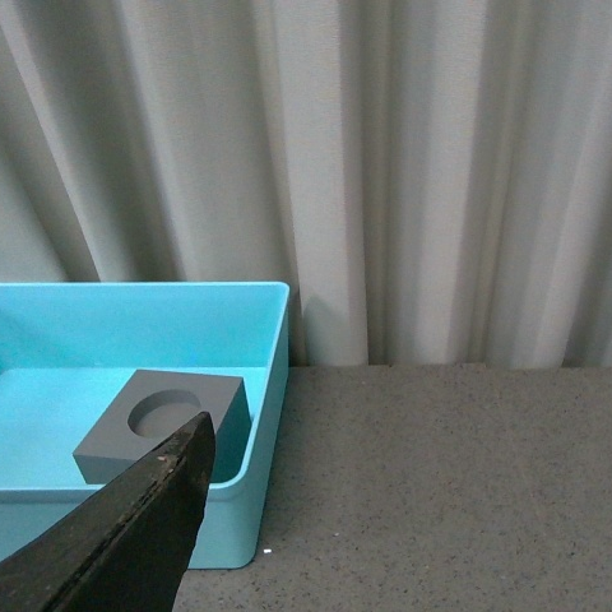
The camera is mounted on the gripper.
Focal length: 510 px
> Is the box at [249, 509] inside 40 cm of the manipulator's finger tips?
Yes
